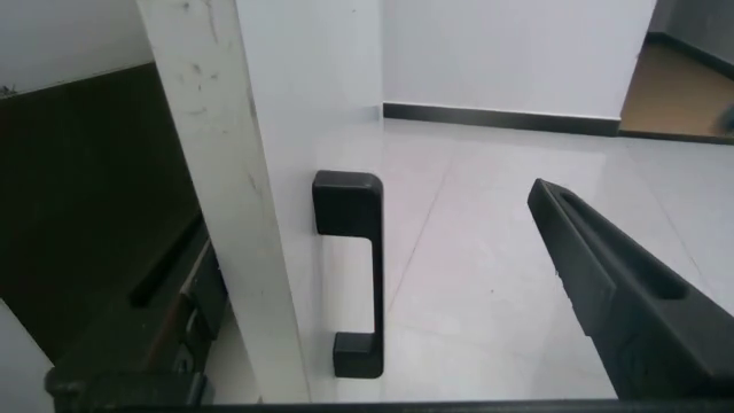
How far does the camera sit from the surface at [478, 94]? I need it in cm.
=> 153.1
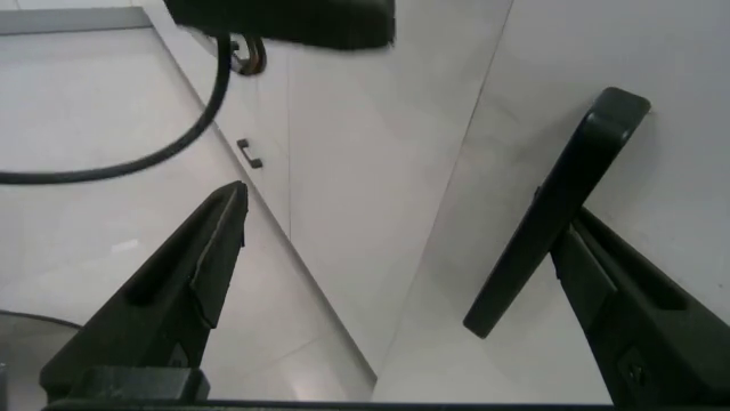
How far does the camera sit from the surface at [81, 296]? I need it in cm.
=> 75.2
